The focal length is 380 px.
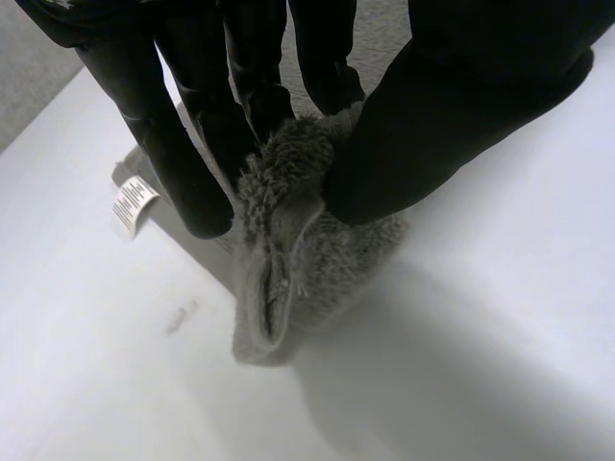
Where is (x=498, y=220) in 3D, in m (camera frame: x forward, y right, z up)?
(0.181, 0.092, 0.006)

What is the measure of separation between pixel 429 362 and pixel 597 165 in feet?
0.393

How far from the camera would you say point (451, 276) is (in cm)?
17.9

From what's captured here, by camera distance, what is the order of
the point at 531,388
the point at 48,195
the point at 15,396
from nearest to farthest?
the point at 531,388 → the point at 15,396 → the point at 48,195

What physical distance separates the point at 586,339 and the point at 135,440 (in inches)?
9.27

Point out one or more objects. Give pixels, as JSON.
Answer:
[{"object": "label", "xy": [132, 203]}]

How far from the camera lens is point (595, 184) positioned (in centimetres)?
17.0

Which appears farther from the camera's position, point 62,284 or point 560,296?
point 62,284

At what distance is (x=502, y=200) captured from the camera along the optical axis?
185 mm

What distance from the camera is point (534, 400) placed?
0.146 meters

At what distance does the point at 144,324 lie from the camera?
0.261 meters

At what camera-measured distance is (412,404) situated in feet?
0.533

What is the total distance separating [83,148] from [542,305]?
0.506 metres

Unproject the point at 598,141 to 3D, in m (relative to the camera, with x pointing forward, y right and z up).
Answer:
(0.177, 0.137, 0.044)

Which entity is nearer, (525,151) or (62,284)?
(525,151)

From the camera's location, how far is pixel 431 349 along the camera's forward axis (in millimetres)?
169

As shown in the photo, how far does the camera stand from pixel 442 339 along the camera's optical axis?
0.169 meters

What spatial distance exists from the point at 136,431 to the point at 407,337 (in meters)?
0.169
